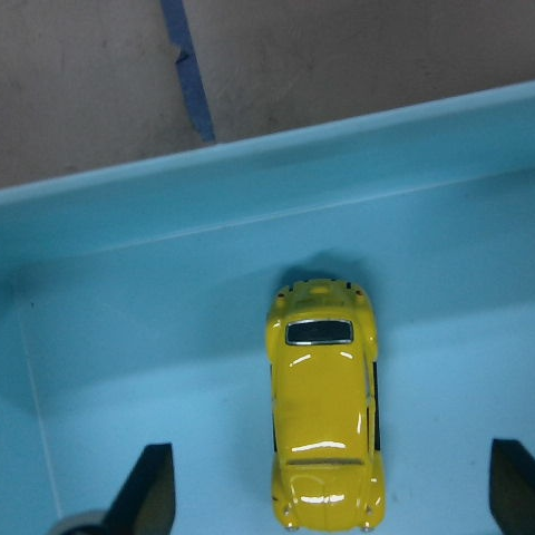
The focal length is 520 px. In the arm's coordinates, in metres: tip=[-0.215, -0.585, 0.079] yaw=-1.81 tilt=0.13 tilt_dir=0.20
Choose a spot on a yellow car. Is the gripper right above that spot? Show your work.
Yellow car: at (322, 340)
Spot straight below the gripper: (329, 424)
Error right in the picture ≈ -0.002 m
Error up in the picture ≈ 0.032 m
Picture right, in the arm's axes = (cos(yaw), sin(yaw)) = (cos(-1.81), sin(-1.81)) = (-0.237, -0.972)
Picture up, in the arm's axes = (-sin(yaw), cos(yaw)) = (0.972, -0.237)
Move = error right × picture right + error up × picture up = -0.002 × (-0.237, -0.972) + 0.032 × (0.972, -0.237) = (0.032, -0.006) m
New position = tip + move = (-0.215, -0.585) + (0.032, -0.006) = (-0.183, -0.591) m
Length of the move = √(0.032² + (-0.006)²) = 0.033 m
Lined up (within 0.02 m)? 0.033 ≥ 0.02, so no
